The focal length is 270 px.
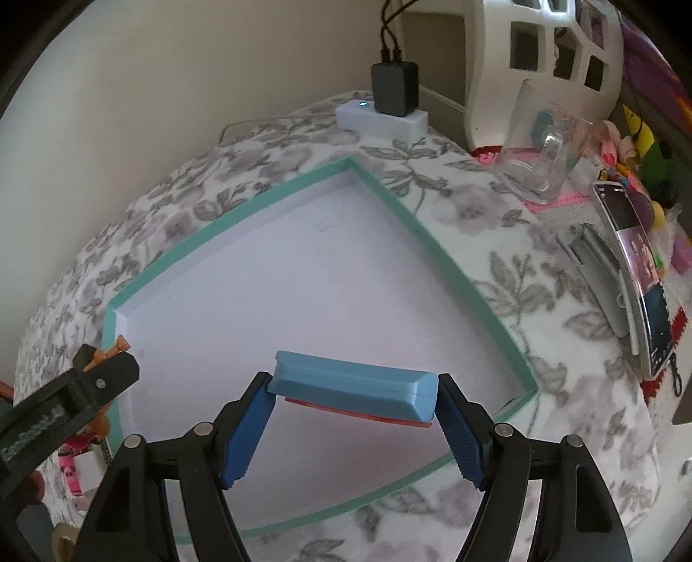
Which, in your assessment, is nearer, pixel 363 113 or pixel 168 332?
pixel 168 332

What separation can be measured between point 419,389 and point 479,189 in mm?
215

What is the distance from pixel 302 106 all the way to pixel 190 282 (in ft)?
1.29

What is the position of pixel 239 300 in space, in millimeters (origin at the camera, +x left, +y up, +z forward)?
(88, 4, 198)

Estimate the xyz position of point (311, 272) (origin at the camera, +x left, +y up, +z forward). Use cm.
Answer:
(3.0, 2.4, 19.8)

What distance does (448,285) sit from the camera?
0.549 ft

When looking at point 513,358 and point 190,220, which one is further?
point 190,220

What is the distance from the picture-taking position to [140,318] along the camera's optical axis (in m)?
0.21

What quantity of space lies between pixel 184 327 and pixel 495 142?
1.284 ft

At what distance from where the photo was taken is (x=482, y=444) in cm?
6.5

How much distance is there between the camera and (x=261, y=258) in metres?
0.21

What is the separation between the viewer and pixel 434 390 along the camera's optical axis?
0.302ft

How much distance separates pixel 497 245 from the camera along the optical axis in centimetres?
18.5

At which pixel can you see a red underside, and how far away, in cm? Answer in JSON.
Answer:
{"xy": [360, 415], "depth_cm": 9.6}

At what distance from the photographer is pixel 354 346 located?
6.59 inches

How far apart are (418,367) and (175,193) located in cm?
40.0

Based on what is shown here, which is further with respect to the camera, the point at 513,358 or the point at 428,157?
the point at 428,157

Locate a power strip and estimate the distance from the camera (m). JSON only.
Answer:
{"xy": [381, 119], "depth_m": 0.258}

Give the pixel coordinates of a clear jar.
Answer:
(541, 164)

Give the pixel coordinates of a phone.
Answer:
[636,268]

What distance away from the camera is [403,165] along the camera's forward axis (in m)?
0.24
